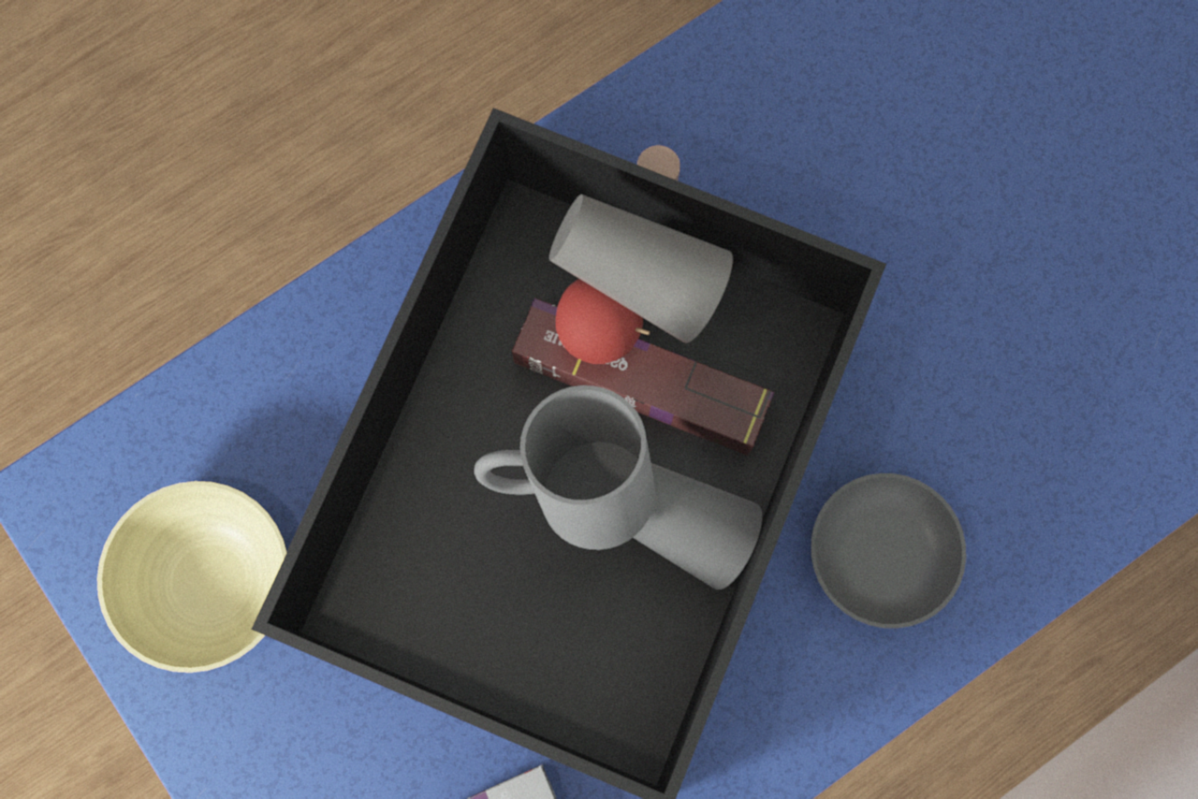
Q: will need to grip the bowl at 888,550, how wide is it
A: Approx. 113 mm.
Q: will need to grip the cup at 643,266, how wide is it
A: Approx. 59 mm.
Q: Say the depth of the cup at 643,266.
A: Approx. 987 mm.
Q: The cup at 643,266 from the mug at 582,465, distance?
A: Approx. 146 mm.
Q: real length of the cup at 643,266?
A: Approx. 118 mm.
